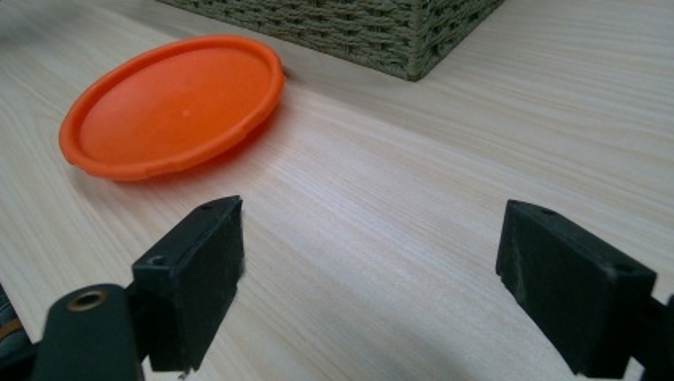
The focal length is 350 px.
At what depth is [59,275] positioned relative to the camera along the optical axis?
7.03 inches

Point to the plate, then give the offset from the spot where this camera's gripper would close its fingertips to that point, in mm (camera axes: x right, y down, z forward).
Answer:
[170,103], offset (-130, -70, 140)

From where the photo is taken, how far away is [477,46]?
0.254 m

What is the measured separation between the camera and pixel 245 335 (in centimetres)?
14.6

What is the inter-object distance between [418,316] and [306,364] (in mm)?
49

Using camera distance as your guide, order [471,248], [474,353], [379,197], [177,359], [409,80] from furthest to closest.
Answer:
[409,80] → [379,197] → [471,248] → [474,353] → [177,359]

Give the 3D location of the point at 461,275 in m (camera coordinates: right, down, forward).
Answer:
(0.054, 0.037, 0.149)

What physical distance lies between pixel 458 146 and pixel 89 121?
244 millimetres

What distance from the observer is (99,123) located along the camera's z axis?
0.237 metres

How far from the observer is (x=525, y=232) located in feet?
0.277

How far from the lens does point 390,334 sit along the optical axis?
138mm

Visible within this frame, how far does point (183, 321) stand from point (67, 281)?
15.6 cm

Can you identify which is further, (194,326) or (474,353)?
(474,353)

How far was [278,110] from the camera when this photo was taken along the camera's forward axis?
240mm

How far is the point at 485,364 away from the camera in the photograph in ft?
0.414

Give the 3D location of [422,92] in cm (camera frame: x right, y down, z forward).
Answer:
(5.7, -6.5, 22.9)

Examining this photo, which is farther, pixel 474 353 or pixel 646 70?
pixel 646 70

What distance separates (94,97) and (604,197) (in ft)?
1.056
